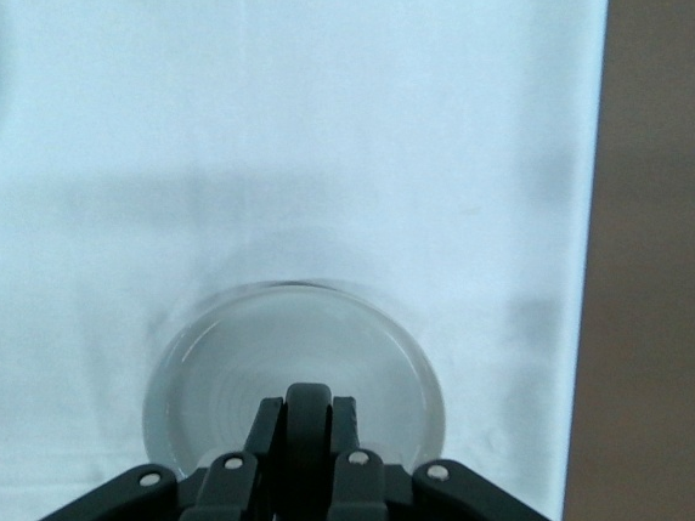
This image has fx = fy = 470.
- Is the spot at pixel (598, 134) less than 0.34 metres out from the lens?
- Yes.
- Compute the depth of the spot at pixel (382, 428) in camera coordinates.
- About 0.290 metres.
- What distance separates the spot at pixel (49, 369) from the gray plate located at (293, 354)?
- About 0.153 metres.
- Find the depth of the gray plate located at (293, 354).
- About 0.280 metres.
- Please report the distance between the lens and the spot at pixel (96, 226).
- About 0.267 metres.
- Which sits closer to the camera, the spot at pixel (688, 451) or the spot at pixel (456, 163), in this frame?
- The spot at pixel (456, 163).
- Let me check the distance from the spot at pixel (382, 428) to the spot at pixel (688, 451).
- About 0.201 metres.
